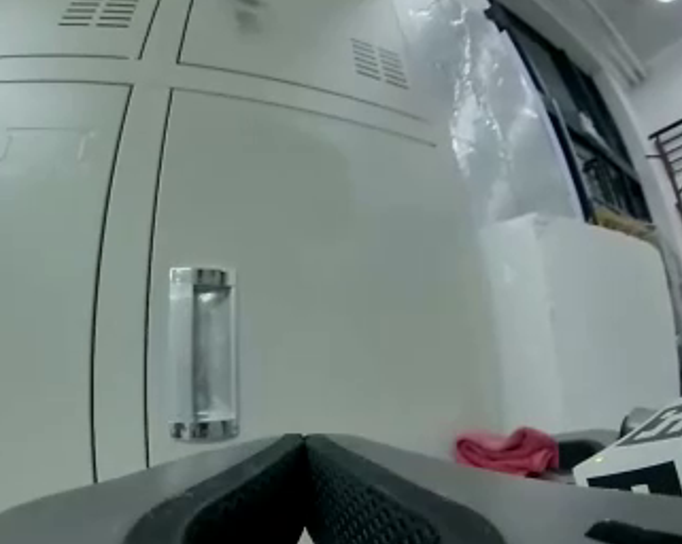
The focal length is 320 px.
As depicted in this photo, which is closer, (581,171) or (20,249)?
(20,249)

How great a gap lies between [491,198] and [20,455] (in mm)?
604

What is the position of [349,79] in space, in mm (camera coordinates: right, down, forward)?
(13, -195, 300)

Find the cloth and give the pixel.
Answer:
(506, 449)

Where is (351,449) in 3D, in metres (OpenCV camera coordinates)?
(0.005, 0.057, 0.096)

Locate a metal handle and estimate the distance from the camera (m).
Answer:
(200, 351), 0.180 m

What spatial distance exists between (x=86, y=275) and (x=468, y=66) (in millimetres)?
725

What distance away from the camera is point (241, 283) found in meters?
0.202

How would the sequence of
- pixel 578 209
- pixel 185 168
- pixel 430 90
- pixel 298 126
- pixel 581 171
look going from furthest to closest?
1. pixel 581 171
2. pixel 578 209
3. pixel 430 90
4. pixel 298 126
5. pixel 185 168

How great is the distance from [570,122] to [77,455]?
140.52 inches

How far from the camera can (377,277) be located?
0.253m

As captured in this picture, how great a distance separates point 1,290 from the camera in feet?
0.422

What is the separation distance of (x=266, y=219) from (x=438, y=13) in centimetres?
71.7

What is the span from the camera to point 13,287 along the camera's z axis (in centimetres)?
13.3

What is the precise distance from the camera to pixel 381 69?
330 millimetres

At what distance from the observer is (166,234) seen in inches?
7.34

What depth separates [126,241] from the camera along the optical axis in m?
0.173

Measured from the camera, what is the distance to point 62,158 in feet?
0.532

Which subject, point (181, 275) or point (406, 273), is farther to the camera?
point (406, 273)
